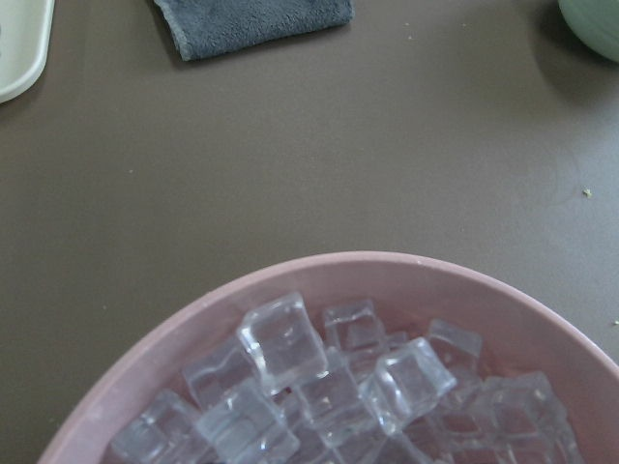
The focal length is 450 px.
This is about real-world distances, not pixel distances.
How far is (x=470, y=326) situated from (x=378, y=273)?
0.046 metres

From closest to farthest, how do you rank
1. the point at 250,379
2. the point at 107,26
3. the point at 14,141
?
the point at 250,379, the point at 14,141, the point at 107,26

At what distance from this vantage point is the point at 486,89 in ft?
1.012

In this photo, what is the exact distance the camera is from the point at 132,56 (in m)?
0.279

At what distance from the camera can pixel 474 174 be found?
0.282 metres

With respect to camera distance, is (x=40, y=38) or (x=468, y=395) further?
(x=40, y=38)

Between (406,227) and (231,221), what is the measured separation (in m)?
0.101

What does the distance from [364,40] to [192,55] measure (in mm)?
117

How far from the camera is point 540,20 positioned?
1.118 ft

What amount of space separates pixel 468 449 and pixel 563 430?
0.111 ft

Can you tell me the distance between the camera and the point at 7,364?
20.9cm

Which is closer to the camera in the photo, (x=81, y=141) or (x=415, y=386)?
(x=415, y=386)

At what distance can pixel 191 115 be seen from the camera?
270 millimetres

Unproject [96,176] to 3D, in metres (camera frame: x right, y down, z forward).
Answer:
(-0.119, -0.030, 0.248)

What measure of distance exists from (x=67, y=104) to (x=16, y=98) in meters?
0.028

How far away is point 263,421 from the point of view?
0.147 m

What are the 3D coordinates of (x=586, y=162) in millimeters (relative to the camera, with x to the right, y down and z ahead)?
(184, -45, 297)

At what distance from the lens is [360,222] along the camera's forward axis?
0.259 metres

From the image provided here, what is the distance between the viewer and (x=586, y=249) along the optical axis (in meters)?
0.273

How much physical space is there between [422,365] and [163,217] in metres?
0.158

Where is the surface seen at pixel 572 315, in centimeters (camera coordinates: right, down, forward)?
(15.0, 4.9, 25.6)

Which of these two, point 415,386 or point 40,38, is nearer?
point 415,386

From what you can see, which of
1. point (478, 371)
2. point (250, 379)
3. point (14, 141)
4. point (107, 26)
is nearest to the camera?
point (250, 379)
